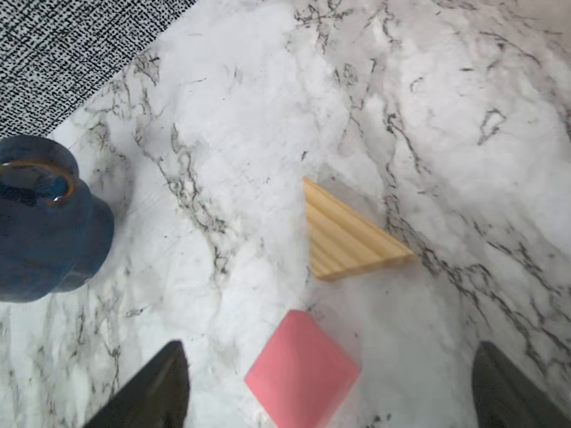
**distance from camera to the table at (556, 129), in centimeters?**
12.1

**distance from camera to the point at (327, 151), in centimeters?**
16.8

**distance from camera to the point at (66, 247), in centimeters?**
19.6

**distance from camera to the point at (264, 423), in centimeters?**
15.0

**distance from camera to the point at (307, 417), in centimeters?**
12.8

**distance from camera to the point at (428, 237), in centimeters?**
13.6

